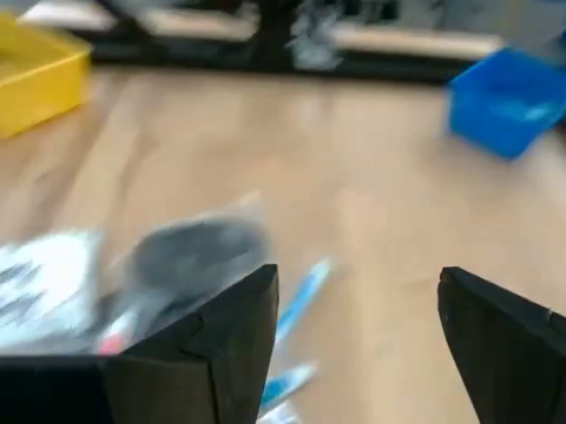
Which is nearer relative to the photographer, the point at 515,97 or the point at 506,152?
the point at 506,152

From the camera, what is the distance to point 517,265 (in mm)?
302

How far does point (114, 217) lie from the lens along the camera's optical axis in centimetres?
32.1

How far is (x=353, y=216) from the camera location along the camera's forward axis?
1.094 feet

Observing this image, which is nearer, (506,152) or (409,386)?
(409,386)

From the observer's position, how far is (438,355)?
24.9 centimetres

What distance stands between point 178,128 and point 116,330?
0.234 m

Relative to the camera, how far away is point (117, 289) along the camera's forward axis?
0.881 ft

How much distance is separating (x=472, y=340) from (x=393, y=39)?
578mm

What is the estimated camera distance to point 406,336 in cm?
25.8

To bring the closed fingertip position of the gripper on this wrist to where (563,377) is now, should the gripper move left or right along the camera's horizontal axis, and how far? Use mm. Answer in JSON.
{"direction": "right", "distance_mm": 22}

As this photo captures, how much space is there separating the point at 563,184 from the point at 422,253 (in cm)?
20.5

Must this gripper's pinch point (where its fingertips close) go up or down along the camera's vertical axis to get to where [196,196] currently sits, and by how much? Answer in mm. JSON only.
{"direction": "up", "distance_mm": 33}

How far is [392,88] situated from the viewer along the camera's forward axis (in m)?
0.491

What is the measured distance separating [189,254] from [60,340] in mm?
92

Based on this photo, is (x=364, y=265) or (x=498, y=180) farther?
(x=498, y=180)

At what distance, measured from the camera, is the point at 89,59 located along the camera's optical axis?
0.480m

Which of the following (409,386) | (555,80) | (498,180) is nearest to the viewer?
(409,386)

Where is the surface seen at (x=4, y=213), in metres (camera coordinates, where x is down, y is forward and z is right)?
(0.001, 0.320, -0.219)

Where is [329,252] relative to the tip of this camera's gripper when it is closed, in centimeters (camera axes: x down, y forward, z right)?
(1.4, 19.7, 1.7)

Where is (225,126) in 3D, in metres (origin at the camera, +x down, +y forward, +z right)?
(-0.091, 0.414, -0.060)

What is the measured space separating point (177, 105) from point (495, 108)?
34.6cm

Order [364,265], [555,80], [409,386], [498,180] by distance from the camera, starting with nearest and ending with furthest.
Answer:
[409,386], [364,265], [498,180], [555,80]

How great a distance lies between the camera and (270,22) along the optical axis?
46.2 cm

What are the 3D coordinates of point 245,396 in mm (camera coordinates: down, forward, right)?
(37, 78, -7)

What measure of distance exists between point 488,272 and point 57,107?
17.15 inches

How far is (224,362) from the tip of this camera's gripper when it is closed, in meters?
0.052
